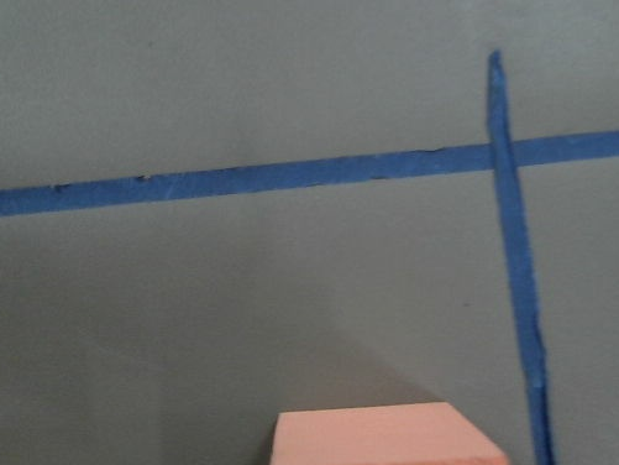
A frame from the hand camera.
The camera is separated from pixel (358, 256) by 209 millimeters.
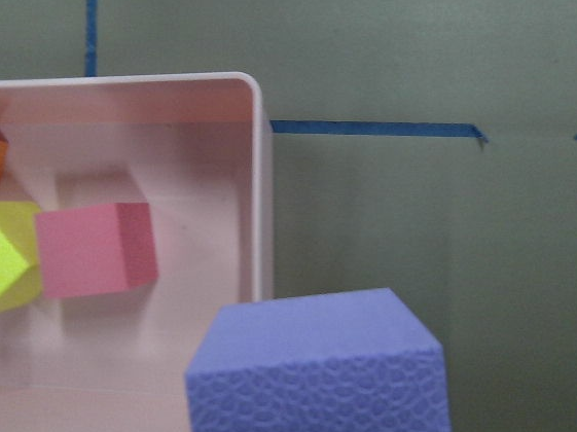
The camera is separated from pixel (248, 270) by 378 millimeters.
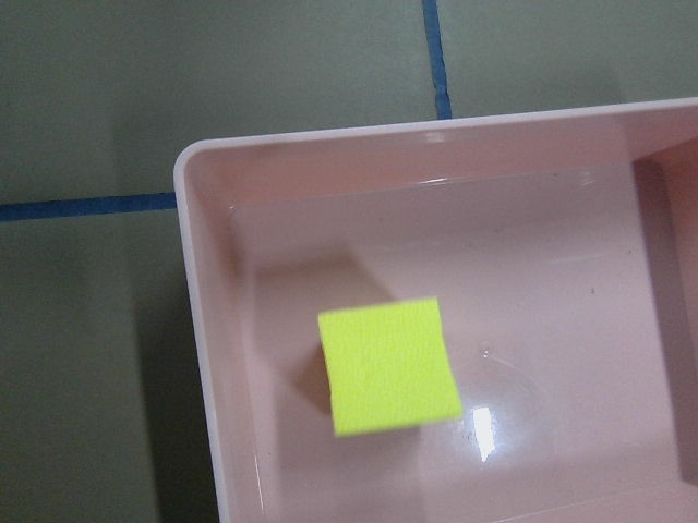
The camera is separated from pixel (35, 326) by 293 millimeters.
